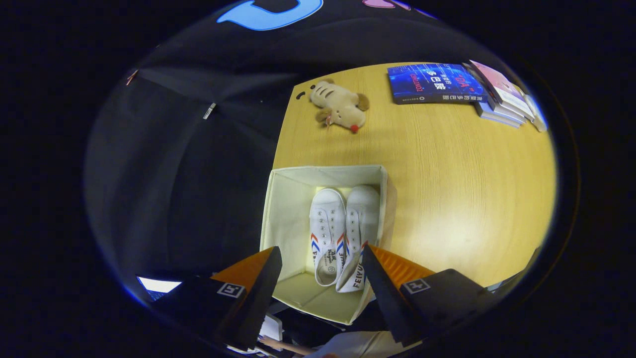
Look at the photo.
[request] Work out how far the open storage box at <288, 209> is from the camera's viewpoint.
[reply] approx. 12.6 in
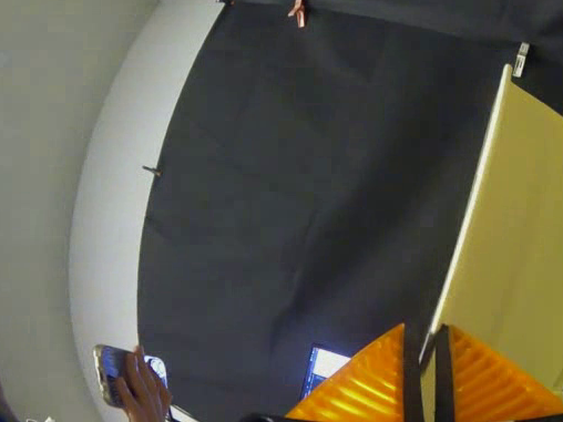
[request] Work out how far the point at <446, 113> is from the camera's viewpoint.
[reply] approx. 34.9 in
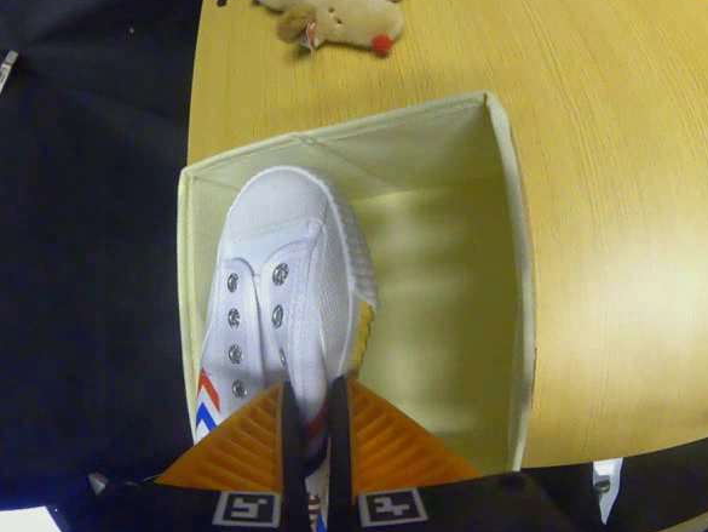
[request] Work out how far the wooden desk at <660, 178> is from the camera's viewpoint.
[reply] approx. 9.7 in
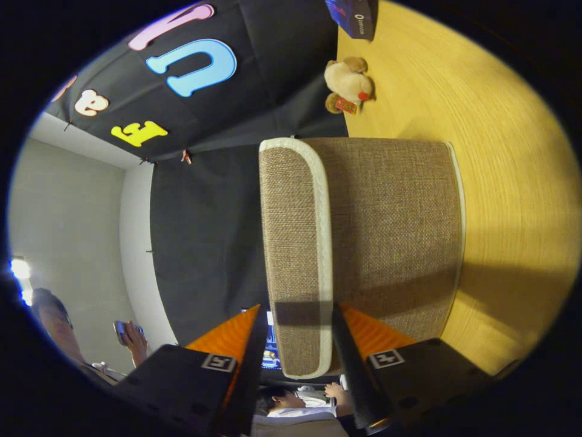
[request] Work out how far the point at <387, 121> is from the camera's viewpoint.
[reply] approx. 10.3 in
